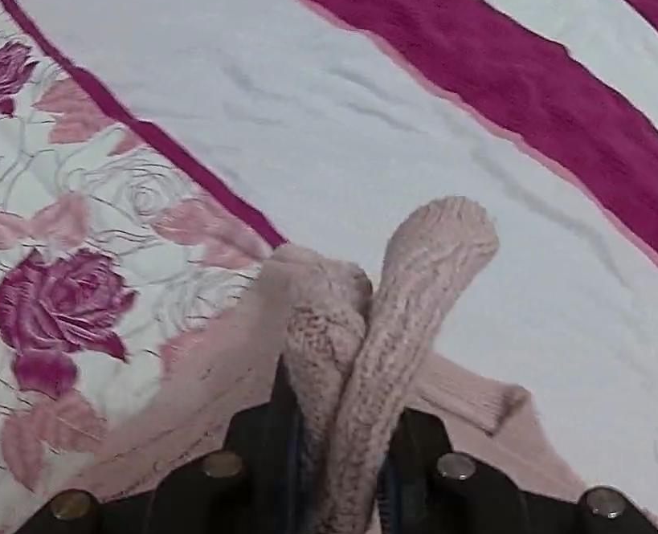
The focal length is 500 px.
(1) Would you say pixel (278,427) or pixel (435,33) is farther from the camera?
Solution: Pixel (435,33).
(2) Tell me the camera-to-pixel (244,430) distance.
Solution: 91 mm.
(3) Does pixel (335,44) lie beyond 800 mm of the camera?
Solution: No.
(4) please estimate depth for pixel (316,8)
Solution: 387 mm.
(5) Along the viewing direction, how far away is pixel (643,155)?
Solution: 382 mm.
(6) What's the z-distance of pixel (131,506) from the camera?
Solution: 70 mm.
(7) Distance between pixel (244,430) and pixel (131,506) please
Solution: 28 mm.
